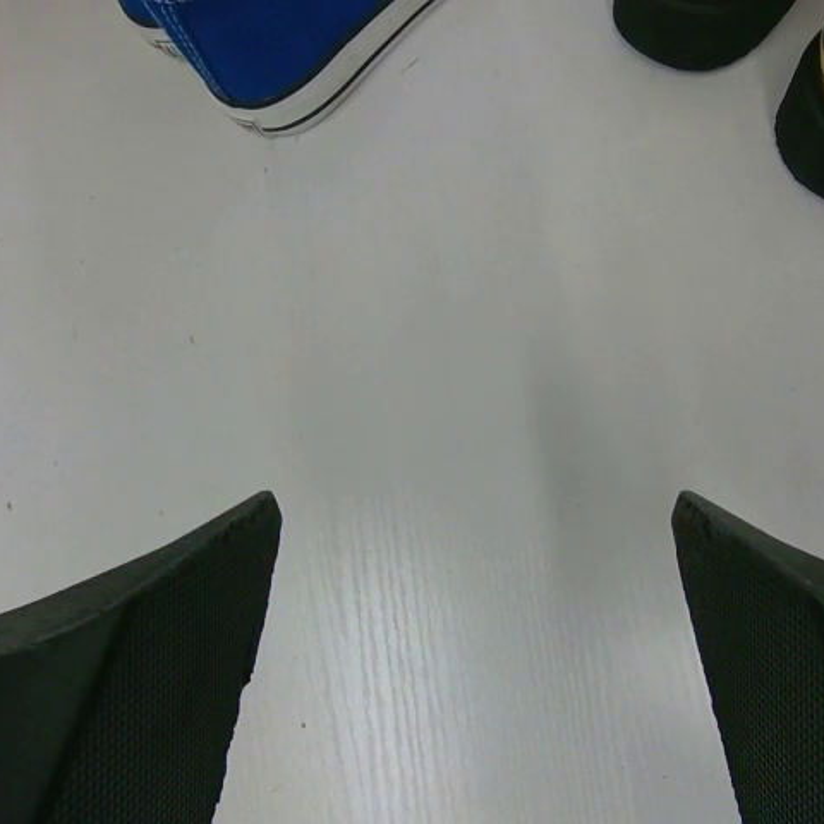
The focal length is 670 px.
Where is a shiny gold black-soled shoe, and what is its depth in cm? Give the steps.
Location: (692, 35)
Edge pixels: (622, 35), (766, 35)
Apparent span = 766 − 622 = 144 px
True span ≈ 5.8 cm
Depth = focal length × true span / apparent span = 670 × 5.8 / 144 = 27.0 cm
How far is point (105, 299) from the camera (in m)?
0.323
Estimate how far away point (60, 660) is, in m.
0.072
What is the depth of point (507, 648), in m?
0.262
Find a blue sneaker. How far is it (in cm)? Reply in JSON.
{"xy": [280, 60], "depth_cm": 28.2}
